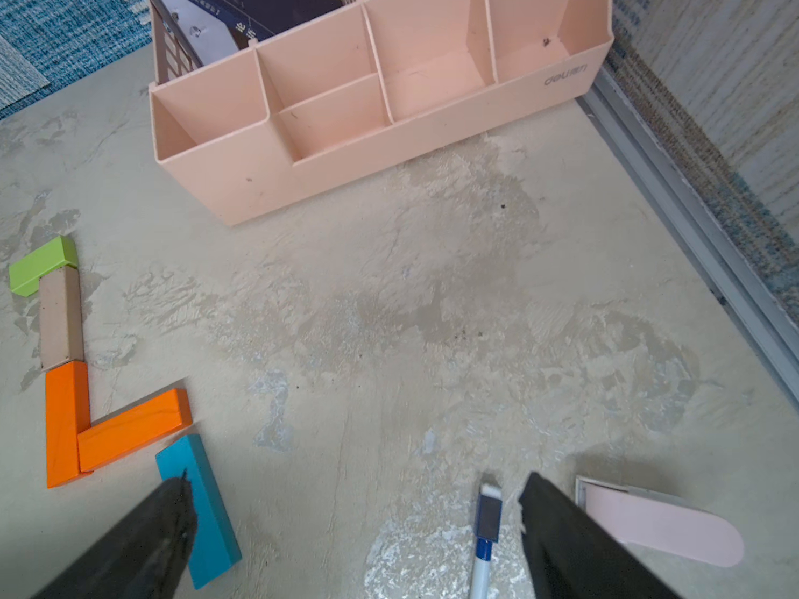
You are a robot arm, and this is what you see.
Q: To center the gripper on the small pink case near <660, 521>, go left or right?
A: right
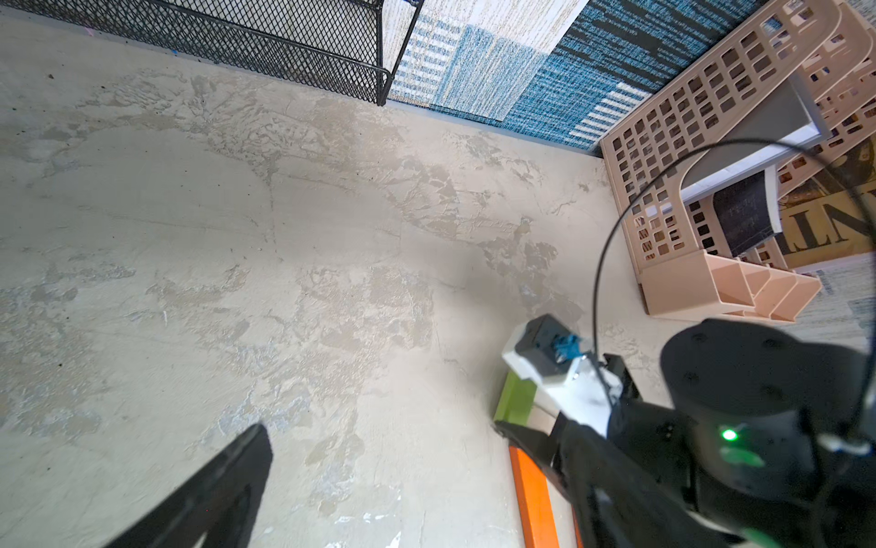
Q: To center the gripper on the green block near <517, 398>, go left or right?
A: right
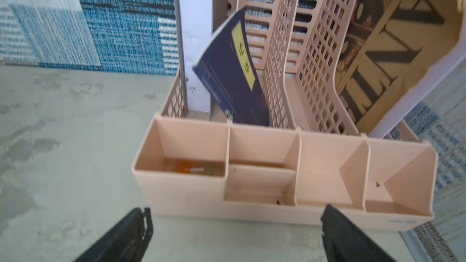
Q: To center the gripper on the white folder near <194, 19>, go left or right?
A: left
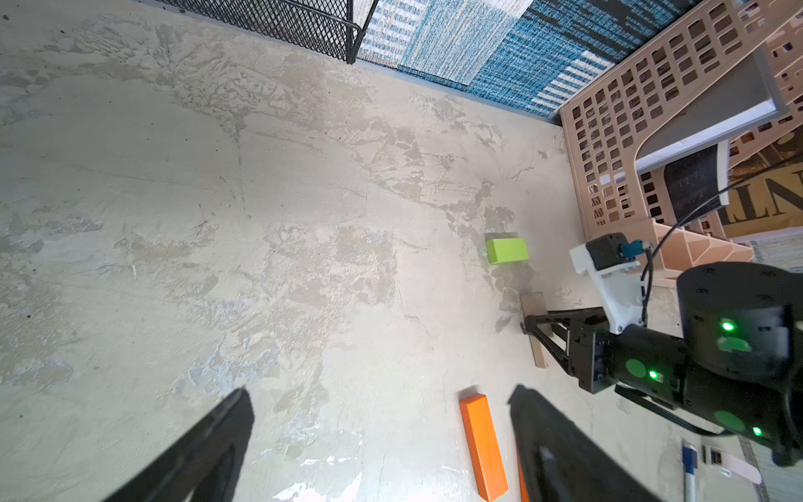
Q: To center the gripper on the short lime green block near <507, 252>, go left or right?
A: right
